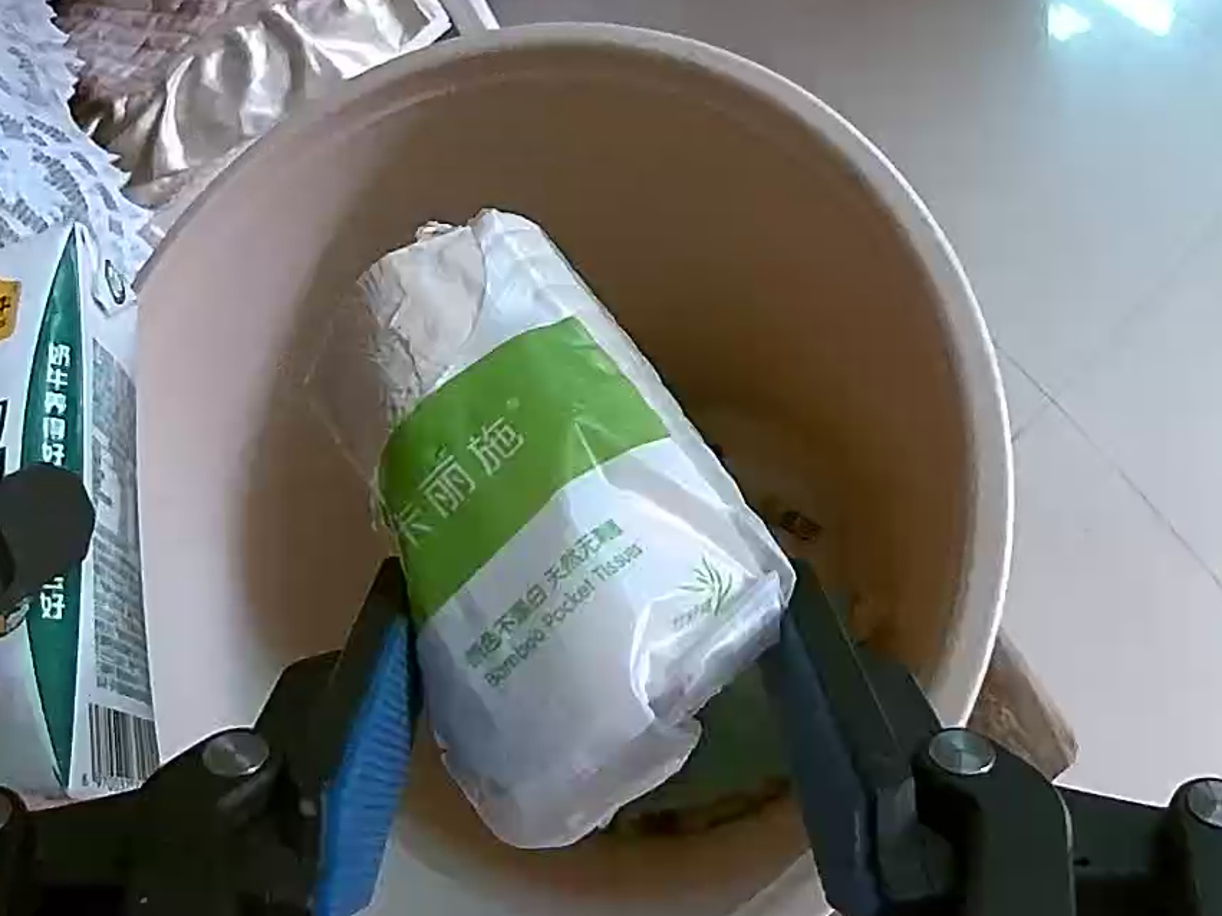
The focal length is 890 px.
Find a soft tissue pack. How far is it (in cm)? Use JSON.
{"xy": [575, 534], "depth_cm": 10.1}
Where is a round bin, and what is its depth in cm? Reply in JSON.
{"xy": [948, 376], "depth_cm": 17.0}
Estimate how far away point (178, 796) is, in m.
0.068
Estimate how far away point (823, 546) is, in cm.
36.8
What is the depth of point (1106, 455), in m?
0.779
